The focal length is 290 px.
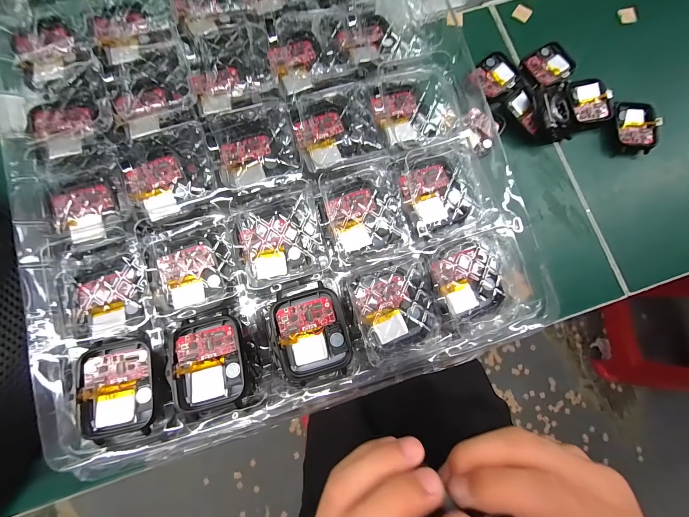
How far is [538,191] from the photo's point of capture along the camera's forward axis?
26.1cm

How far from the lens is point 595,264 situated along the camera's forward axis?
25.1 centimetres

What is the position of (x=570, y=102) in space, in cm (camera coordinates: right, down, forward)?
(20.1, -13.8, 26.0)

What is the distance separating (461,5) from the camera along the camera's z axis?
283 mm

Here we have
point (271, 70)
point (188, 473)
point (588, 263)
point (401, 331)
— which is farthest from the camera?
point (188, 473)

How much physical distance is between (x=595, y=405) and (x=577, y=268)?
3.480 feet

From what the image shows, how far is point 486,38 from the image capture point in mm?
275

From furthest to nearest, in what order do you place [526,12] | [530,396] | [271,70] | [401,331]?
[530,396] → [526,12] → [271,70] → [401,331]

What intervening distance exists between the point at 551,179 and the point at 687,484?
1447mm

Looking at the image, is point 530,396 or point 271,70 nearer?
point 271,70

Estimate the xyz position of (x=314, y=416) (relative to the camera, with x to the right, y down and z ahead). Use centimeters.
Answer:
(-4.2, 22.3, 41.3)

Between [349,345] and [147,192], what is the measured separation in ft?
0.485

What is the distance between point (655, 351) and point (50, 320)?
152.4cm

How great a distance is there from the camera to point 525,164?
26.4cm

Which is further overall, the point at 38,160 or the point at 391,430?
the point at 391,430

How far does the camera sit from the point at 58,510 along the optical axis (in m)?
0.816

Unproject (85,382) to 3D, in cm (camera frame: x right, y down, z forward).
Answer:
(-12.9, 6.2, 14.7)

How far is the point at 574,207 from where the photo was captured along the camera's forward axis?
0.255 meters

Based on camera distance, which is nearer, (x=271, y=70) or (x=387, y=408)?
(x=271, y=70)

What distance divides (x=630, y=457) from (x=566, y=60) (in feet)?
4.262

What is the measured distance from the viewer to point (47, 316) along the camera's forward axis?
15.2 cm

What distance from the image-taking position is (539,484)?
5.09 inches

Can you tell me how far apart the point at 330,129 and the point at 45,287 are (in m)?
0.180
